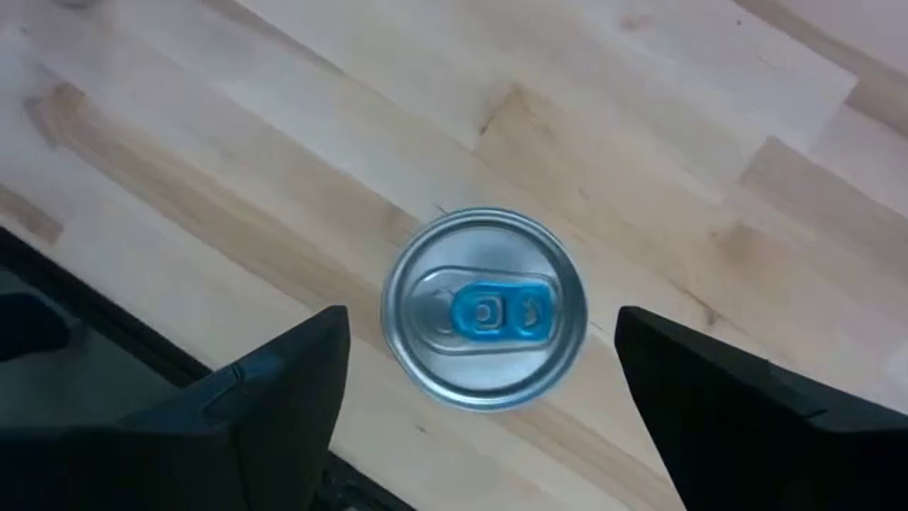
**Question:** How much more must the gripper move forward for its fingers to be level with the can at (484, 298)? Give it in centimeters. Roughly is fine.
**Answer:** 1

